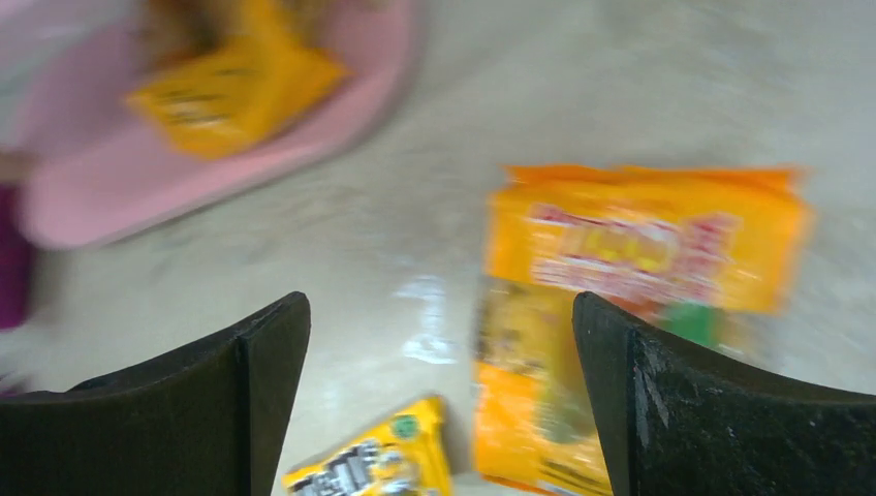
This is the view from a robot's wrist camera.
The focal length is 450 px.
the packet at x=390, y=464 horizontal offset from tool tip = 3.2 cm left
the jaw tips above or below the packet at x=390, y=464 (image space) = above
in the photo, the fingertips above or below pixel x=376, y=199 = below
